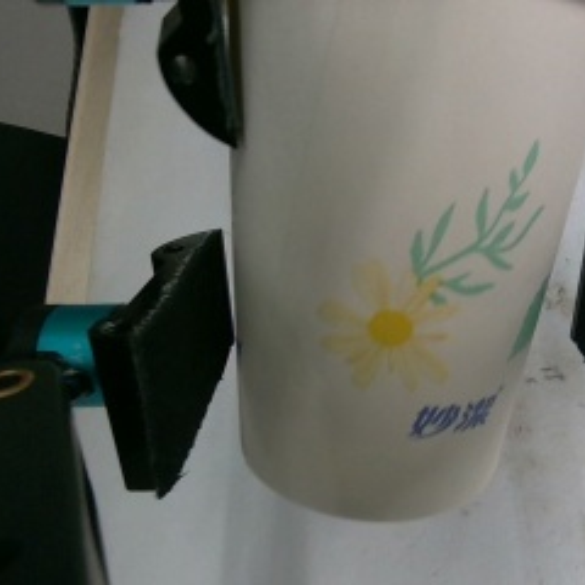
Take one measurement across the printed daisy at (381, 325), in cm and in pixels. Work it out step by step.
True size ≈ 1.6 cm
Endpoints: (321, 319), (442, 332)
Size in pixels = sqrt((442 - 321)^2 + (332 - 319)^2) = 122 px
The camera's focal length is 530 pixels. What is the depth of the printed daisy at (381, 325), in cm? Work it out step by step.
Distance from the camera = focal length * true size / size in pixels = 530 * 1.6 / 122 = 7.0 cm
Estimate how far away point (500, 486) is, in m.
0.18
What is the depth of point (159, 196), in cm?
19.5
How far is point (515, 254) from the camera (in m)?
0.07
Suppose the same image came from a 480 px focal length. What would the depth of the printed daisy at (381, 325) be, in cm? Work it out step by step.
Distance from the camera = focal length * true size / size in pixels = 480 * 1.6 / 122 = 6.3 cm
